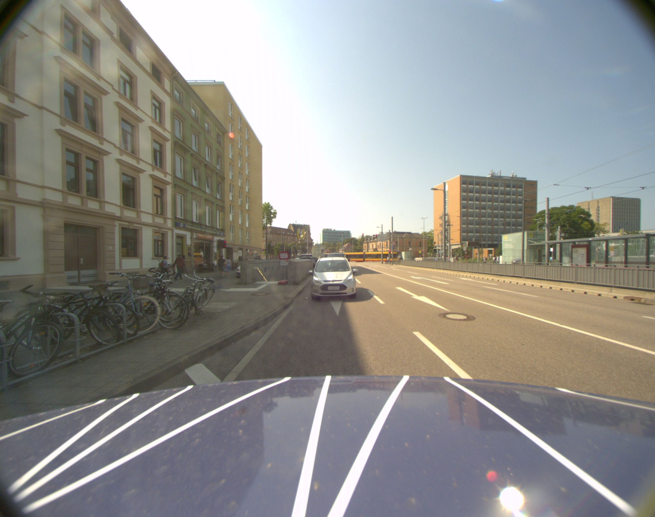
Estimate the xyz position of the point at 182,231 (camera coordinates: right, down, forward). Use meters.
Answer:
(-12.93, -2.59, 20.37)

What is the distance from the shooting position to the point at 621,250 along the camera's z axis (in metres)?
17.5

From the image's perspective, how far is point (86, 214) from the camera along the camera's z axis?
12.0 m

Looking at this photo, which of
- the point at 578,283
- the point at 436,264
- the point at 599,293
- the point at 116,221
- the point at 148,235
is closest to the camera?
the point at 599,293

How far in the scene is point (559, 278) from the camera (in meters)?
11.4

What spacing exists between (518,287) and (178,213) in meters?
25.6

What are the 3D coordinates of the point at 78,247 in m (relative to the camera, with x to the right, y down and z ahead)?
(-13.17, -0.74, 12.12)

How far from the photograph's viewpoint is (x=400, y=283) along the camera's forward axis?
13.3 metres

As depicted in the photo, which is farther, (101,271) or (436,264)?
(436,264)

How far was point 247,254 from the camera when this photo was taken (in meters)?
35.7

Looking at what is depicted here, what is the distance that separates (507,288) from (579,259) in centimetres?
1541

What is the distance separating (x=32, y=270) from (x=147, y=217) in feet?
23.9

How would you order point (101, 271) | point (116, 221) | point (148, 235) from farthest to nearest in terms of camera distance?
point (148, 235)
point (116, 221)
point (101, 271)

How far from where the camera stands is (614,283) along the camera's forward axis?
30.1 feet

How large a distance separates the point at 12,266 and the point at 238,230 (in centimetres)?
2297

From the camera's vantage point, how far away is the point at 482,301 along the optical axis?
321 inches

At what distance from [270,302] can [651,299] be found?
525 inches

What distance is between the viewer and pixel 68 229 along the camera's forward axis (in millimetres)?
13152

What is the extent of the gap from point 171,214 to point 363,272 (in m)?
17.4

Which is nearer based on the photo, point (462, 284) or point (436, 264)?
point (462, 284)

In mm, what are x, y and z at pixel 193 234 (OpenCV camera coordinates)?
(-12792, -2497, 21701)

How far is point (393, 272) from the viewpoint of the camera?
72.2ft

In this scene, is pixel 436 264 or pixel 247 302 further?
pixel 436 264
